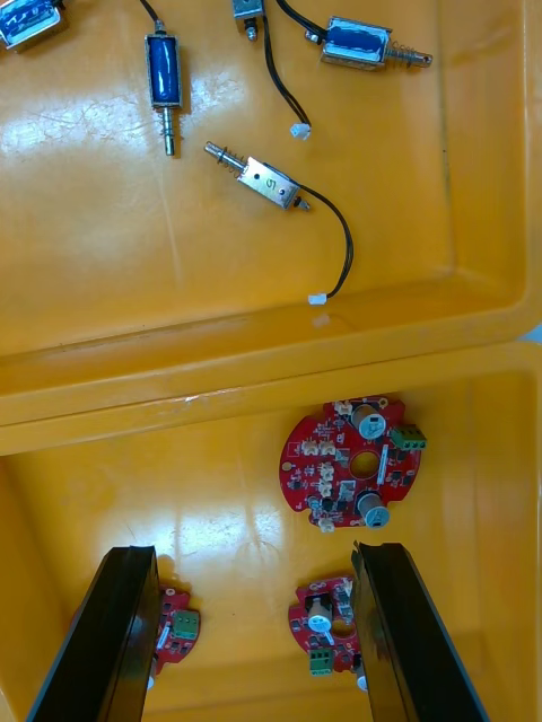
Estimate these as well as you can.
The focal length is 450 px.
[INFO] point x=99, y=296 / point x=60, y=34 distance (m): 0.13
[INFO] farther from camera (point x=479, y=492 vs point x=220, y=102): point x=479, y=492
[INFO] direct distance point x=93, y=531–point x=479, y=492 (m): 0.26
